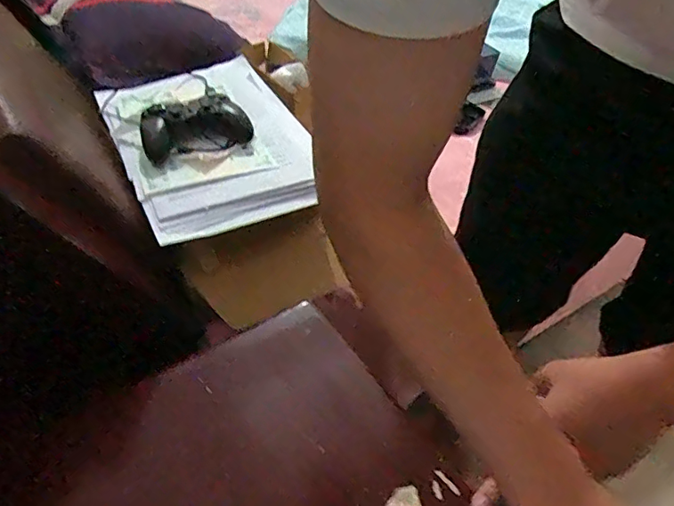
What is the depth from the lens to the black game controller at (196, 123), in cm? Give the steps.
Edge pixels: (141, 145), (249, 117)
Physical span parallel to the image plane: about 15.6 cm
Span in pixels = sqrt((249 - 141)^2 + (145 - 117)^2) = 112 px
Focal length: about 500 px
Depth = focal length * physical span / span in pixels = 500 * 15.6 / 112 = 69.6 cm
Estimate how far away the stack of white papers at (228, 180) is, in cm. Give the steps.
Edge pixels: (127, 176), (302, 124)
Physical span parallel to the image plane: about 26.6 cm
Span in pixels = sqrt((302 - 127)^2 + (176 - 124)^2) = 183 px
Depth = focal length * physical span / span in pixels = 500 * 26.6 / 183 = 72.7 cm
